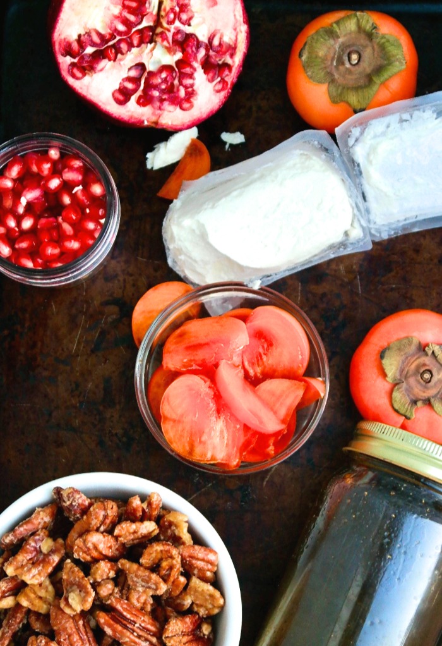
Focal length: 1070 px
max dimension of the candied pecan seen at (36, 558)	31mm.
depth of the candied pecan seen at (36, 558)	530mm.
the candied pecan seen at (36, 558) - width	20mm.
width (the plastic wrapper seen at (267, 215))	67mm.
